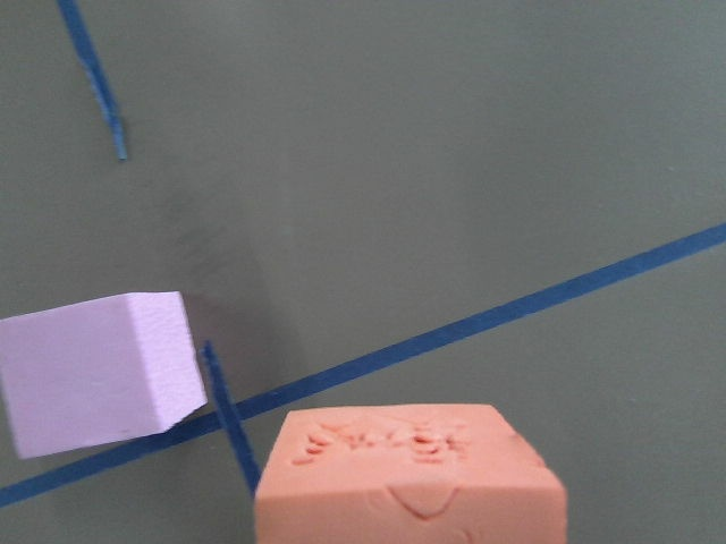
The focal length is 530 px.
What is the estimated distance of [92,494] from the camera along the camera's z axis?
0.903 ft

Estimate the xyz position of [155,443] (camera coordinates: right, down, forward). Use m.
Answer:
(-0.108, 0.089, 0.275)

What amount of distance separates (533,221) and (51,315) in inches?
9.14

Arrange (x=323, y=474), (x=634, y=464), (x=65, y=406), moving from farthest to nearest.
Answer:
(x=634, y=464) > (x=65, y=406) > (x=323, y=474)

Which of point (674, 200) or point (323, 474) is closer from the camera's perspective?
point (323, 474)

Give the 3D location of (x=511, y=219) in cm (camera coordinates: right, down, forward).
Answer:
(7.8, -2.9, 27.8)

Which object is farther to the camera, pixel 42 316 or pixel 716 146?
pixel 716 146

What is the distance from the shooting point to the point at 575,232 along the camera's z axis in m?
0.28

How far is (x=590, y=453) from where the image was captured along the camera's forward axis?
276mm

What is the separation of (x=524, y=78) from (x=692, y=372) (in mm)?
179

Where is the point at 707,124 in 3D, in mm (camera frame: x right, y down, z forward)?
(183, -80, 279)

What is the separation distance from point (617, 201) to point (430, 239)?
101 mm

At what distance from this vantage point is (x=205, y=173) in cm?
27.9

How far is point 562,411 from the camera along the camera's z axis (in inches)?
10.87

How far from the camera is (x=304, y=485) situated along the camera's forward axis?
4.68 inches

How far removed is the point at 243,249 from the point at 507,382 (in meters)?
0.16

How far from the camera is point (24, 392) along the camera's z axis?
218 millimetres

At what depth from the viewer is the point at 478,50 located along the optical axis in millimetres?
280

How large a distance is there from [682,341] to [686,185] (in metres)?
0.08

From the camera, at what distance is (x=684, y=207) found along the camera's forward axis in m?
0.28

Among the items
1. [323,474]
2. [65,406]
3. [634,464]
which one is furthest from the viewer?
[634,464]

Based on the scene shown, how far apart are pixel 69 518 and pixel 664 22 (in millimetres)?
411

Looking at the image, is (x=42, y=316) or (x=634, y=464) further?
(x=634, y=464)
